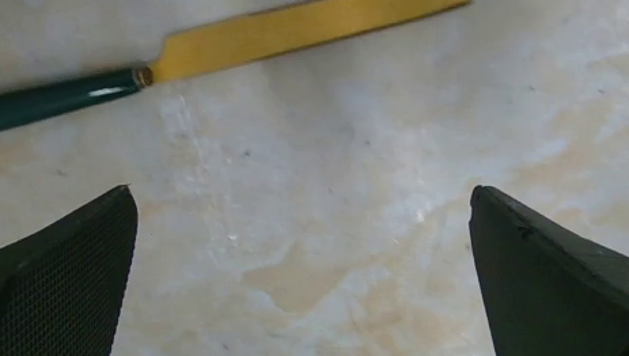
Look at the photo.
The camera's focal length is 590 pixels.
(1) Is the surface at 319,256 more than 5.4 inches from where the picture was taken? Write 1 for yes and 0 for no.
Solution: 1
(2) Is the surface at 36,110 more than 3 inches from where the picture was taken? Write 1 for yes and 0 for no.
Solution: 1
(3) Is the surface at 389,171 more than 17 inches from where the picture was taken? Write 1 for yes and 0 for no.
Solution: 0
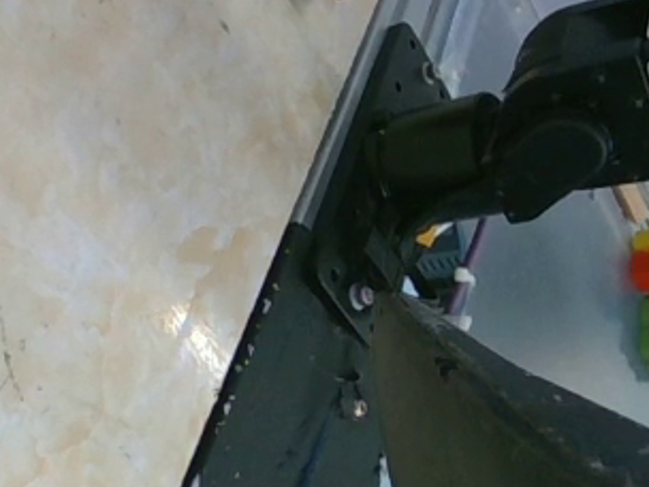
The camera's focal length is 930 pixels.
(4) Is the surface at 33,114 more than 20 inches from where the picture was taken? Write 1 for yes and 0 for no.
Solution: 0
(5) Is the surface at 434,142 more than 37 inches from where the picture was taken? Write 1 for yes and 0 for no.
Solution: 0
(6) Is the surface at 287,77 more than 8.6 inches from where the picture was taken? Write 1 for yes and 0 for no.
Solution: 1
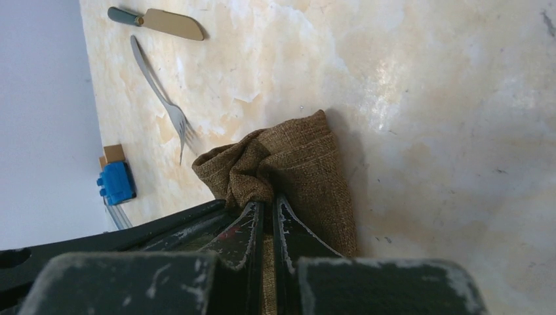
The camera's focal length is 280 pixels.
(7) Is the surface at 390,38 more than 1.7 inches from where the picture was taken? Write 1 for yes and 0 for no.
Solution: 1
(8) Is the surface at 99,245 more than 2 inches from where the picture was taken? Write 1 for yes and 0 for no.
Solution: 1
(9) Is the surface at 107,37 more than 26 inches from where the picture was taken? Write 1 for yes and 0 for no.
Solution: 0
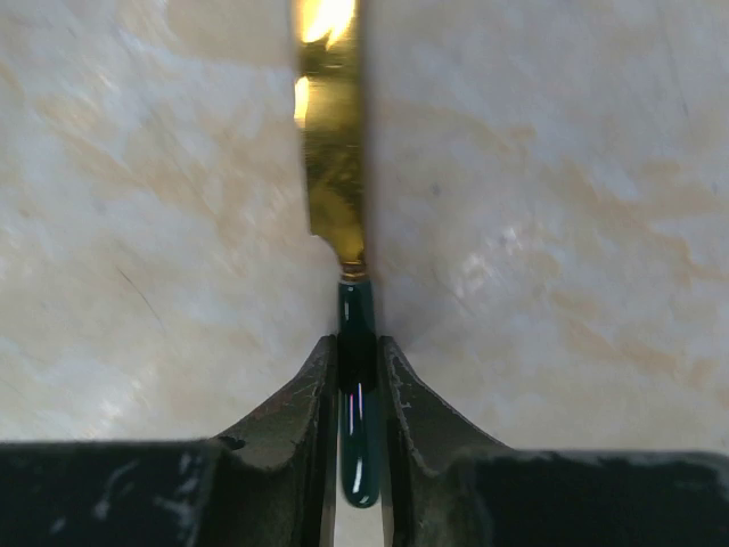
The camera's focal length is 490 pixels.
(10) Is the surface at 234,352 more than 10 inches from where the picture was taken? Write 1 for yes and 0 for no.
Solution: 0
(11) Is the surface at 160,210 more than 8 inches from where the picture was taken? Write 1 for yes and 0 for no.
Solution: 0
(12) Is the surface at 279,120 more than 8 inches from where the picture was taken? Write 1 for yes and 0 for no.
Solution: 0
